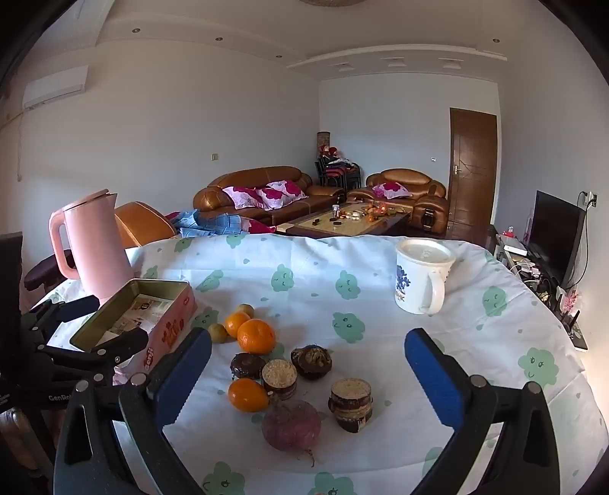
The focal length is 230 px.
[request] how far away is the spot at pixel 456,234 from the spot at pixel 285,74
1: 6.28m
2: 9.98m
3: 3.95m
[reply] 3: 3.95m
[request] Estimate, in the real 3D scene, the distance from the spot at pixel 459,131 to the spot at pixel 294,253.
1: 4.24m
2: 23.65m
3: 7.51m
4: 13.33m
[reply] 1: 4.24m
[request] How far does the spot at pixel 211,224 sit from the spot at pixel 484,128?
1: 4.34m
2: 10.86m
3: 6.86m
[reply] 1: 4.34m
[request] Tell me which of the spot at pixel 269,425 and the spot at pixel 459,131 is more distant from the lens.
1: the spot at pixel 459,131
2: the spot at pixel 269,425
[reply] 1: the spot at pixel 459,131
